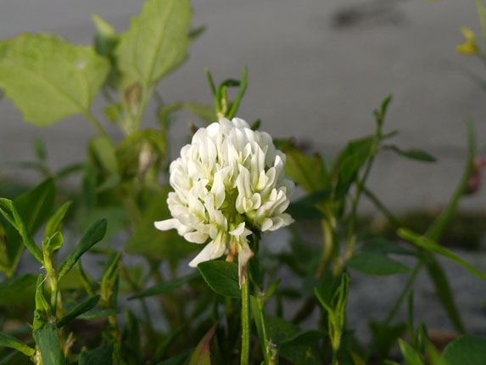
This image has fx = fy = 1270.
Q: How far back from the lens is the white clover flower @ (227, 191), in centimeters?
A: 18.1 centimeters from the camera.
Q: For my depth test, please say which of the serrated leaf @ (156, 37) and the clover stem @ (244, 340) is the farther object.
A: My answer is the serrated leaf.
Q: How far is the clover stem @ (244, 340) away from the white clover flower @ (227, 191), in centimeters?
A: Straight line: 2.1 centimeters.
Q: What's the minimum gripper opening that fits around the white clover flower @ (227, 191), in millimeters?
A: Somewhere near 20 millimeters.
